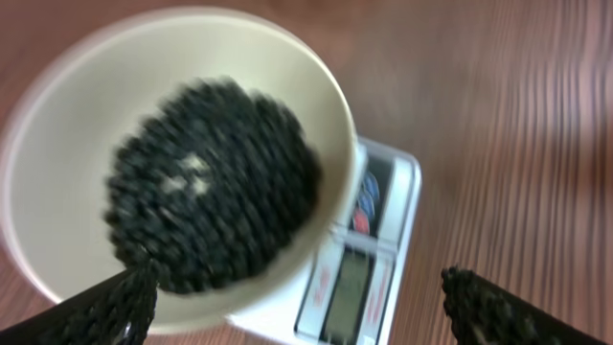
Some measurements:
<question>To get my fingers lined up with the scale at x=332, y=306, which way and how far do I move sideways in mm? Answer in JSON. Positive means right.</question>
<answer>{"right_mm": 17}</answer>
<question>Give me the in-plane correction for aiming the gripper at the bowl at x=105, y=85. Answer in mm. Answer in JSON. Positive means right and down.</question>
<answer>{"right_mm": -120, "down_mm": -38}</answer>
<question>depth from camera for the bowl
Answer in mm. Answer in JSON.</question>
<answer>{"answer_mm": 184}</answer>
